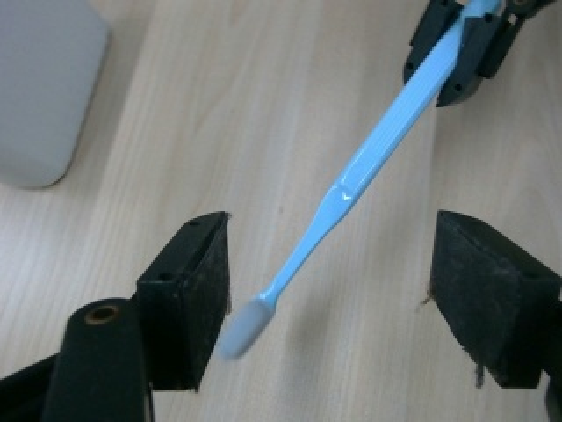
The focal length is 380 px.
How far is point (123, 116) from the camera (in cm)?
27.1
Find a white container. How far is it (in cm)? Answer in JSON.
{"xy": [16, 48], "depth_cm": 22.6}
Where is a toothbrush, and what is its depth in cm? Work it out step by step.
Location: (424, 83)
Endpoints: (344, 167), (367, 184)
Size in the image = sqrt((367 - 344)^2 + (184 - 167)^2) = 29 px
Real size ≈ 1.2 cm
Depth = focal length * real size / size in the image = 380 * 1.2 / 29 = 15.7 cm
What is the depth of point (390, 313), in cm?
19.0
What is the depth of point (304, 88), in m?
0.24
